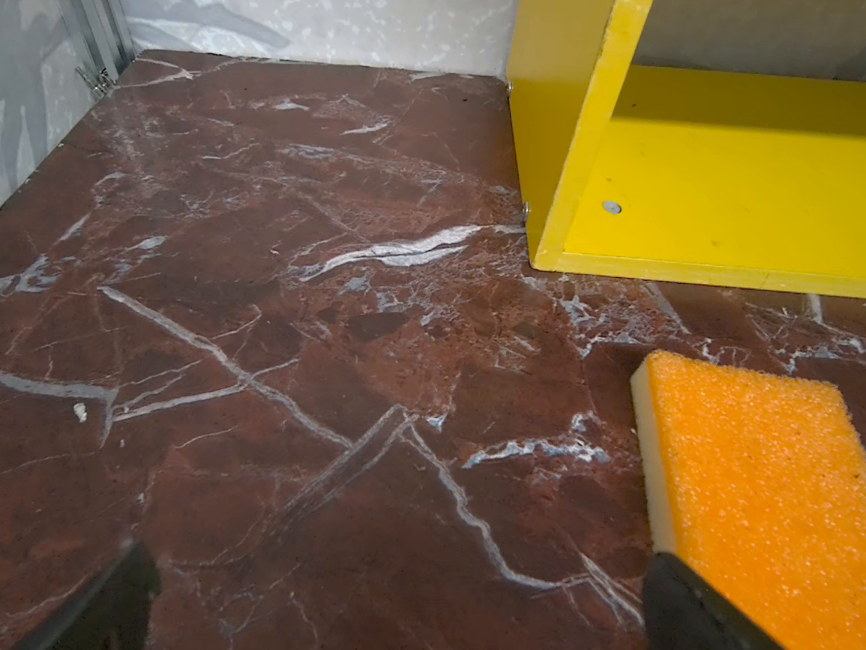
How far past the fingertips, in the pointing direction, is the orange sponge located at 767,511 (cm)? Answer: about 5.1 cm
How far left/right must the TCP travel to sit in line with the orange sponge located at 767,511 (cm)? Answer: right by 11.8 cm
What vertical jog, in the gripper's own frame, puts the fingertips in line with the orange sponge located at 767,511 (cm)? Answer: down by 4.1 cm
